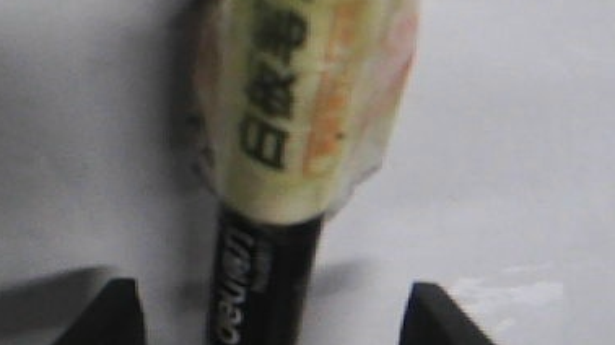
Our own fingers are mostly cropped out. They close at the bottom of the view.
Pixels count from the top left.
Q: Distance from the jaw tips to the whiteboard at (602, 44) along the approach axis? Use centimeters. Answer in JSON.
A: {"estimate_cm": 1.9}
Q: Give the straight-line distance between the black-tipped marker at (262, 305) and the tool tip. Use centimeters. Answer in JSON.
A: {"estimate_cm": 0.7}
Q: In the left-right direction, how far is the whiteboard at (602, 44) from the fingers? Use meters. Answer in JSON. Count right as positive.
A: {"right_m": 0.049}
